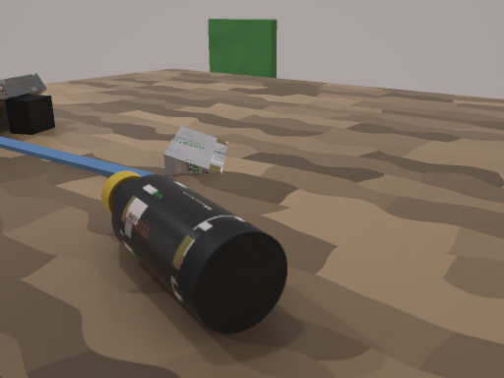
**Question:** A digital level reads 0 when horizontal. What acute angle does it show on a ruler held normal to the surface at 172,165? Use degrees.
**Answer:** 0°

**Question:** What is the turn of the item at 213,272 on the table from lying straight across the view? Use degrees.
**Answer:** 56°

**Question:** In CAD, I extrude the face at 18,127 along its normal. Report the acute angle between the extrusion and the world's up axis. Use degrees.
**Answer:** 90°

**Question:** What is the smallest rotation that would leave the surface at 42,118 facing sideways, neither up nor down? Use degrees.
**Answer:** 0°

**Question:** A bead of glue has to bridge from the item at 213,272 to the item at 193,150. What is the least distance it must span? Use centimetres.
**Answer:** 11.0 centimetres

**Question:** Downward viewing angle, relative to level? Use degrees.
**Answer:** 19°

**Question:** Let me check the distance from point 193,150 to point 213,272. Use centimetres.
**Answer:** 28.9 centimetres

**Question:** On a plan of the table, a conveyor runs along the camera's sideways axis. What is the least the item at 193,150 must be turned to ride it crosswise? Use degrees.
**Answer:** 0°

